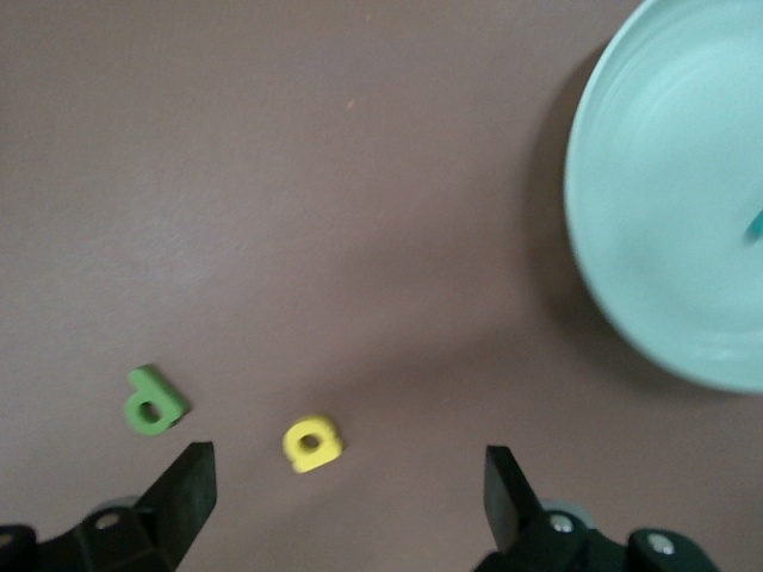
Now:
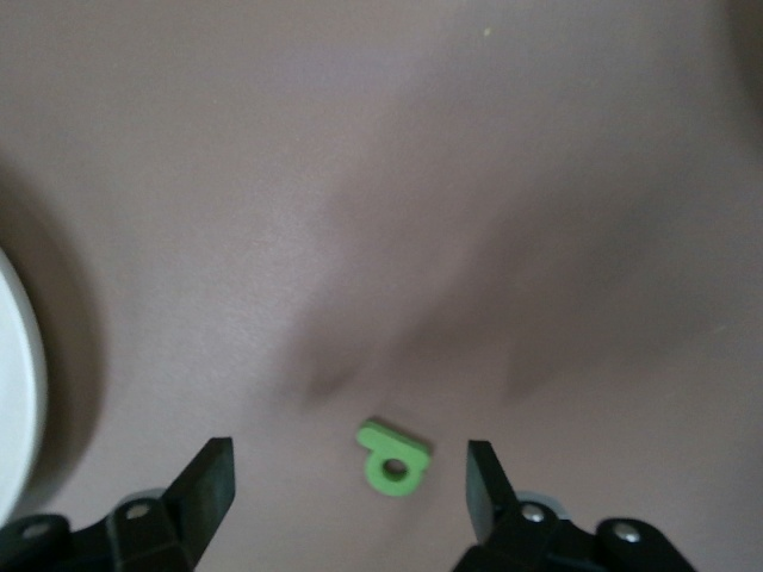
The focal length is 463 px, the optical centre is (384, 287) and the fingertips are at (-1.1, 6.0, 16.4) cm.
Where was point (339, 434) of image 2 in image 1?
[109, 368]
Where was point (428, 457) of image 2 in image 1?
[180, 411]
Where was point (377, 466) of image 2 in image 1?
[135, 404]
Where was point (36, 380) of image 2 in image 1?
out of view
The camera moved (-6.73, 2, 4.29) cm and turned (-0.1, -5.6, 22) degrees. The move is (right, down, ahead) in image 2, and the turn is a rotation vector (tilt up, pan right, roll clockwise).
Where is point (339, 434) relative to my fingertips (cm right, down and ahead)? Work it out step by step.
Same point in image 1: (109, 368)
Lens distortion: small
With the camera's turn undone = (109, 368) rotated by (0.1, 5.6, -22) degrees = (213, 448)
Shift in x = 213 - 339 = -126 px
Pixels from centre = 213 - 384 = -171 px
Depth = (focal length * move right - pixels from centre * move ahead) / shift = (463 * (-6.73) - (-171) * 4.29) / (-126) = (-3115.99 - (-733.59)) / (-126) = -2382.4 / (-126) = 18.9 cm
Right of the camera = (x - centre x) * depth / focal length = (339 - 384) * 18.9 / 463 = -1.8 cm
Down from the camera = (y - centre y) * depth / focal length = (434 - 287) * 18.9 / 463 = 6.0 cm
Offset = (right, down, depth) - fingertips = (-1.8, 6.0, 18.9) - (-1.1, 6.0, 16.4) = (-0.7, 0.0, 2.5) cm
Between the fingers? no
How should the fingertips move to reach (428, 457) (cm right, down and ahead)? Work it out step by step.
Same point in image 1: (180, 411)
Lens distortion: small
With the camera's turn undone = (180, 411) rotated by (0.1, 5.6, -22) degrees = (289, 463)
Shift in x = 289 - 428 = -139 px
Pixels from centre = 289 - 384 = -95 px
Depth = (focal length * move right - pixels from centre * move ahead) / shift = (463 * (-6.73) - (-95) * 4.29) / (-139) = (-3115.99 - (-407.55)) / (-139) = -2708.44 / (-139) = 19.5 cm
Right of the camera = (x - centre x) * depth / focal length = (428 - 384) * 19.5 / 463 = 1.9 cm
Down from the camera = (y - centre y) * depth / focal length = (457 - 287) * 19.5 / 463 = 7.2 cm
Offset = (right, down, depth) - fingertips = (1.9, 7.2, 19.5) - (-1.1, 6.0, 16.4) = (3.0, 1.2, 3.1) cm
Between the fingers? no
